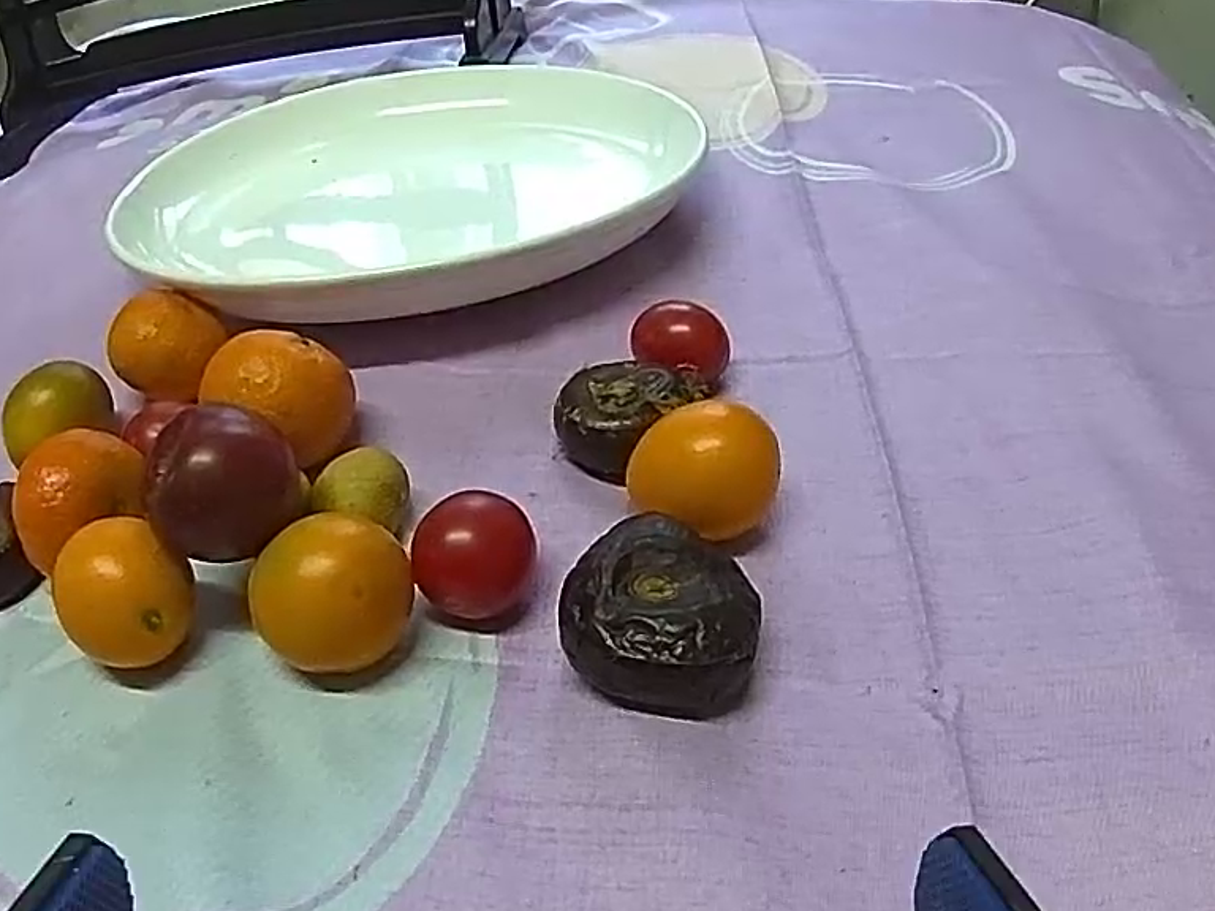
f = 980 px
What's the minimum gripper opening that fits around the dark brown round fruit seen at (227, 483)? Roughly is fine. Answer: 4 centimeters.
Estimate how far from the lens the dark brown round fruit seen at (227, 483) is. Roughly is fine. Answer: 21 centimeters.
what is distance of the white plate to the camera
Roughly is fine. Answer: 41 centimeters.
